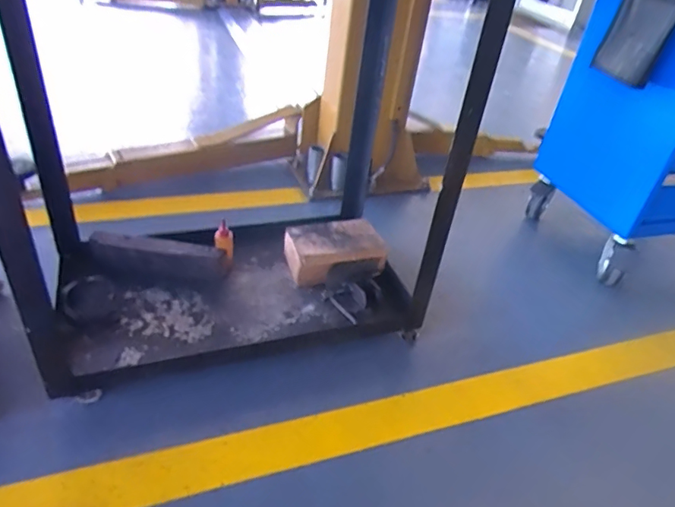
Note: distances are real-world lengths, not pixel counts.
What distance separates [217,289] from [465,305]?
772 millimetres

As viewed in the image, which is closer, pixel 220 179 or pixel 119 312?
pixel 119 312

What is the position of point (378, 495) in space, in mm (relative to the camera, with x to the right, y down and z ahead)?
(78, 461, 944)

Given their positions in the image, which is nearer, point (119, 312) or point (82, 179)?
point (119, 312)

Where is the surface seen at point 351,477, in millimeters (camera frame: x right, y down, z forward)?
(26, 431, 956)

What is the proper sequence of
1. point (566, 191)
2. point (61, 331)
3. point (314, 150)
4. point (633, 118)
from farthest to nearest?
point (314, 150)
point (566, 191)
point (633, 118)
point (61, 331)

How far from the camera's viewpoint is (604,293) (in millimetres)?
1770

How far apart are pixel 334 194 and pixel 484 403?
921mm

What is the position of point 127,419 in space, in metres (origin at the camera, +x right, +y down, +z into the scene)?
(-0.436, 0.345, 1.029)

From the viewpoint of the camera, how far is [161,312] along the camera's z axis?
1172mm

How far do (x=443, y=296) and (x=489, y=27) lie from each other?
0.869 meters

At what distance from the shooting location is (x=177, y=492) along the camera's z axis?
0.899 metres

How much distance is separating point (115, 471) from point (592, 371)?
1079mm

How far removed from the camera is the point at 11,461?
992 mm

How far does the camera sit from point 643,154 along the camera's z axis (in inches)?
51.99

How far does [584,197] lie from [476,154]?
0.592 m

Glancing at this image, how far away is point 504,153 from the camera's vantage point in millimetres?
2081

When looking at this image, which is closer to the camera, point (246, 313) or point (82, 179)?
point (246, 313)

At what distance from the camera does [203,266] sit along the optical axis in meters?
1.263

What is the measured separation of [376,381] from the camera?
1.145m

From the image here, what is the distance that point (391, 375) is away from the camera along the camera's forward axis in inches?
46.11

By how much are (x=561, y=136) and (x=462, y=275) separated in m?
0.575

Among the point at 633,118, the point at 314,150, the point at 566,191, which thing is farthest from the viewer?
the point at 314,150
